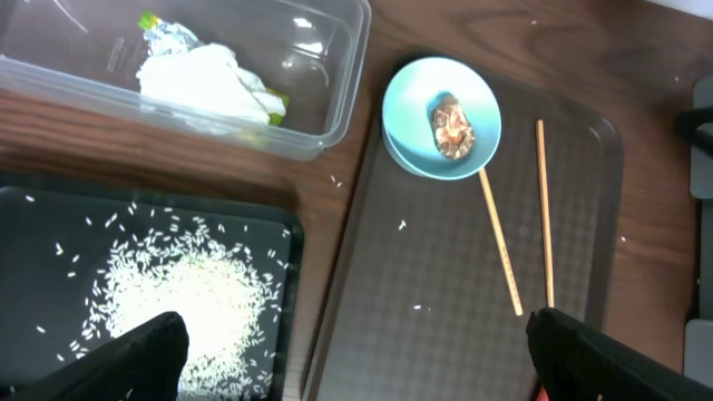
Query: Along the line the hand is pointing, how far ahead of the fingertips does the blue bowl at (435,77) lie?
Result: about 322 mm
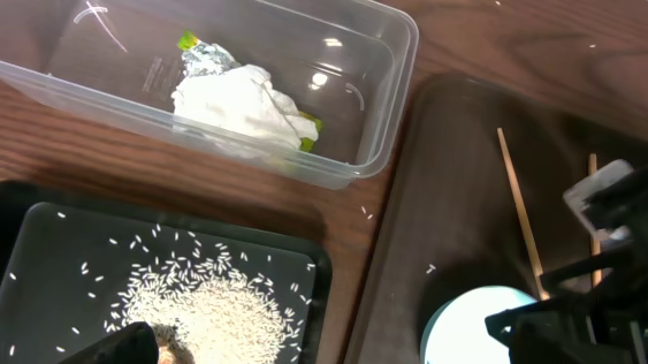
Query: Along the line the hand is pointing, how far ahead of the fingertips does the black tray at (25,310) lie?
Result: about 161 mm
